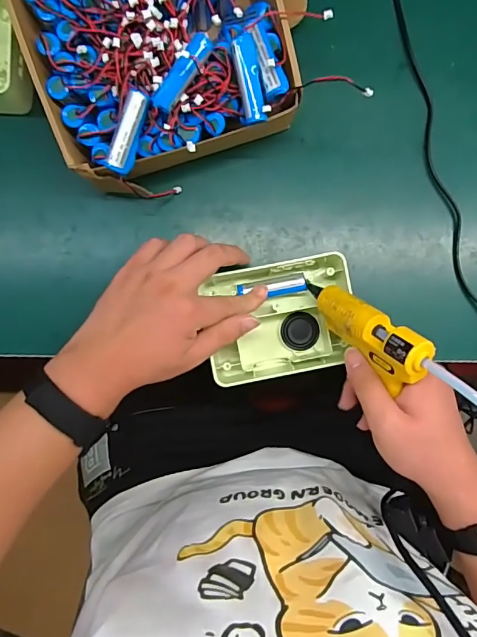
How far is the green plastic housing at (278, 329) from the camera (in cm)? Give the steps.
Endpoints: (200, 292), (348, 265)
True span: about 14.8 cm
Apparent span = sqrt((348 - 200)^2 + (292 - 265)^2) = 150 px
Focal length: about 460 px
Distance from the camera = focal length * true span / apparent span = 460 * 14.8 / 150 = 45.4 cm
